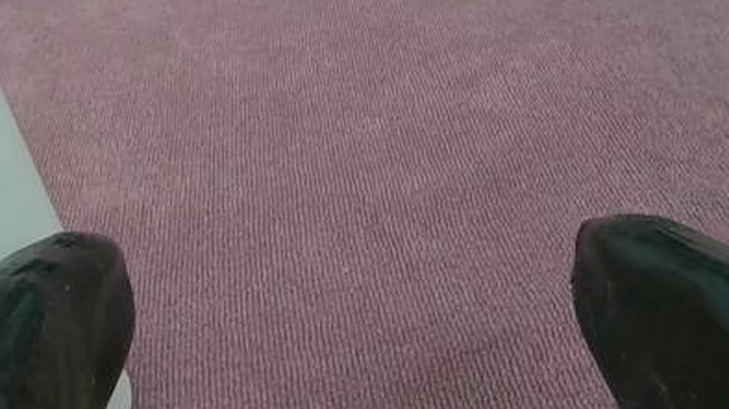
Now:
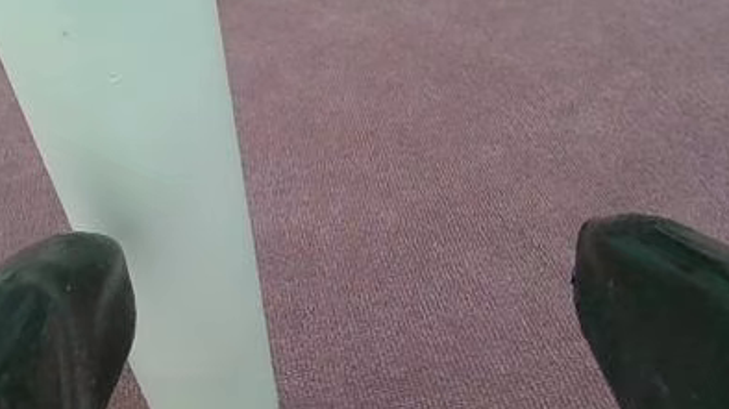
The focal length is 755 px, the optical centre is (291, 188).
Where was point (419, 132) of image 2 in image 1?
[298, 101]
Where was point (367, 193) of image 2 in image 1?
[222, 167]
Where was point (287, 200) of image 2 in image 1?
[135, 172]
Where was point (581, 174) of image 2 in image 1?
[463, 154]
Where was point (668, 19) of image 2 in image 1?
out of view
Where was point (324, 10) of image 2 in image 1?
out of view
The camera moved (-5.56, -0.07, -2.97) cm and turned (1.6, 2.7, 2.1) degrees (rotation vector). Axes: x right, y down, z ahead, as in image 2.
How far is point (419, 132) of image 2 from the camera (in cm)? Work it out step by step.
Same point in image 1: (298, 101)
Lens distortion: small
With the camera's turn undone = (298, 101) rotated by (-1.6, -2.7, -2.1) degrees = (260, 123)
Disparity in x = 260 − 419 = -159 px
Pixels from centre = 260 − 291 = -31 px
Depth = (focal length × move right − pixels from centre × move ahead) ÷ disparity = (755 × (-5.56) − (-31) × (-2.97)) ÷ (-159) = (-4197.8 − 92.07) ÷ (-159) = -4289.87 ÷ (-159) = 27.0 cm
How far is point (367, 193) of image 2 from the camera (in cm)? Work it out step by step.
Same point in image 1: (222, 167)
Lens distortion: small
With the camera's turn undone = (222, 167) rotated by (-1.6, -2.7, -2.1) degrees = (186, 191)
Disparity in x = 186 − 367 = -181 px
Pixels from centre = 186 − 291 = -105 px
Depth = (focal length × move right − pixels from centre × move ahead) ÷ disparity = (755 × (-5.56) − (-105) × (-2.97)) ÷ (-181) = (-4197.8 − 311.85) ÷ (-181) = -4509.65 ÷ (-181) = 24.9 cm
